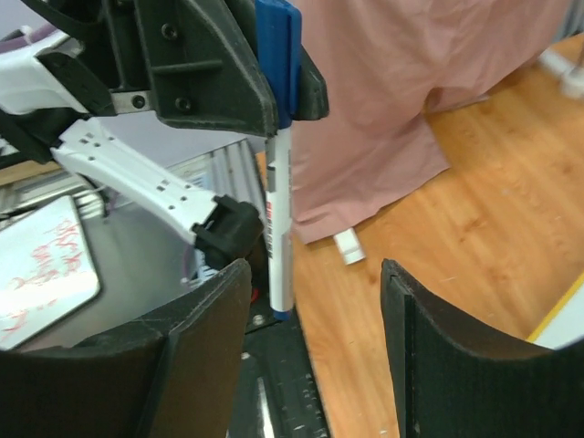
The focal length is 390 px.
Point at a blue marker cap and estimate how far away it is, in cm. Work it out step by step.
Position in the image: (279, 18)
Endpoints: (259, 64), (299, 64)
Size in the image = 299 - 259 = 40 px
True size ~ 1.3 cm
Depth = focal length * true size / size in the image = 390 * 1.3 / 40 = 12.7 cm
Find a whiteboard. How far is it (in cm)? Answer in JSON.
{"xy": [35, 278], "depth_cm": 68.5}
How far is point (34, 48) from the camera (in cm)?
32.4
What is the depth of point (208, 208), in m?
0.490
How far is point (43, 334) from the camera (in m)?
0.619
